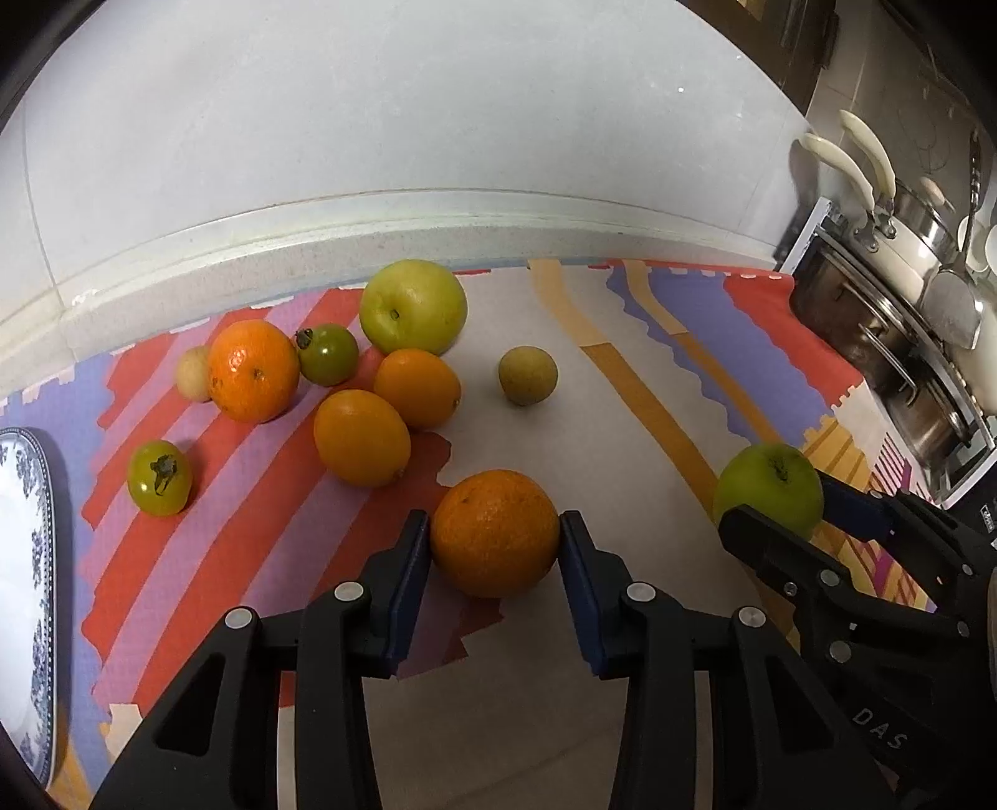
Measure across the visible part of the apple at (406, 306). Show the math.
True span ≈ 4.8 cm
Edge pixels: (359, 306), (467, 307)
Span in the image = √((467 - 359)² + (307 - 306)²) = 108 px
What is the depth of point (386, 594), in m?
0.077
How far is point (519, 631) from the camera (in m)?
0.115
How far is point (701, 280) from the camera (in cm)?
30.8
